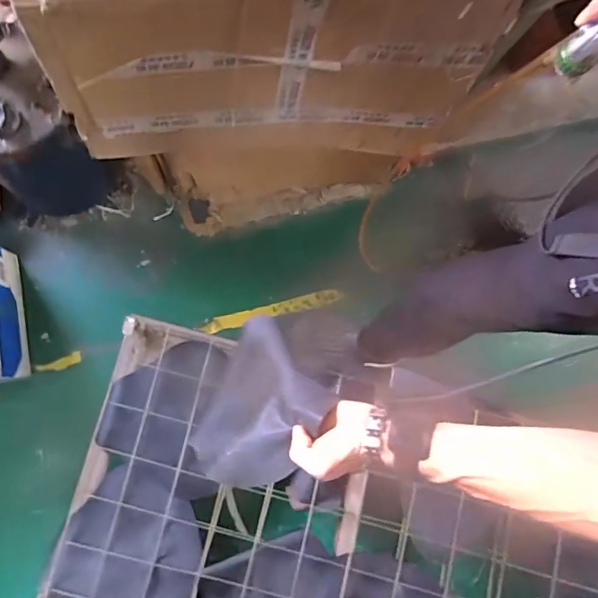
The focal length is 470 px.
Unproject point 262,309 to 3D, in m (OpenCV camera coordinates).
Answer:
(-0.109, 0.025, 1.261)

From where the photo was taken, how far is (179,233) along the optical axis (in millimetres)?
1324

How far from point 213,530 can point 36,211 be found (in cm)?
96.2

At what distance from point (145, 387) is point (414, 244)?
825 mm

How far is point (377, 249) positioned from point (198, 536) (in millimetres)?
869

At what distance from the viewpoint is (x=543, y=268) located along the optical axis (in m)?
0.586

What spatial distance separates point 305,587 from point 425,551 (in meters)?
0.289

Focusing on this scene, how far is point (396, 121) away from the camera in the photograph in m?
0.929

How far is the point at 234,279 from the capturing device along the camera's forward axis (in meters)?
1.451

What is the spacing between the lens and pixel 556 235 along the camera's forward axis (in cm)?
59.2

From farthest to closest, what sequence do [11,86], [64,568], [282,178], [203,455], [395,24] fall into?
[282,178] → [64,568] → [11,86] → [395,24] → [203,455]

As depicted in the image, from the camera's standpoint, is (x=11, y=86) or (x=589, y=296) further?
(x=11, y=86)

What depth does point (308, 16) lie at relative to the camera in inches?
26.06

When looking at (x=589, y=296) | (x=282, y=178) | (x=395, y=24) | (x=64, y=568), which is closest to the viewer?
(x=589, y=296)

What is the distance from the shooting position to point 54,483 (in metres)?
1.192

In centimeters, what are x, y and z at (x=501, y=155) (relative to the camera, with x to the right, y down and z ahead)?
(51.7, -38.3, 135.4)

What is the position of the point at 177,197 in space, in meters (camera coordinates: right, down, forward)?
(-0.346, -0.286, 1.273)

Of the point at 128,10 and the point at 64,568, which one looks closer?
the point at 128,10

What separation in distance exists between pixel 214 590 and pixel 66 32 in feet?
3.615

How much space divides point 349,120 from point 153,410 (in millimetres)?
736

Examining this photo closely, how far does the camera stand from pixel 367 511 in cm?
113.2

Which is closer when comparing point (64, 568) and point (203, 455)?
point (203, 455)

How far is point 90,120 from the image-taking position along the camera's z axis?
0.795 m
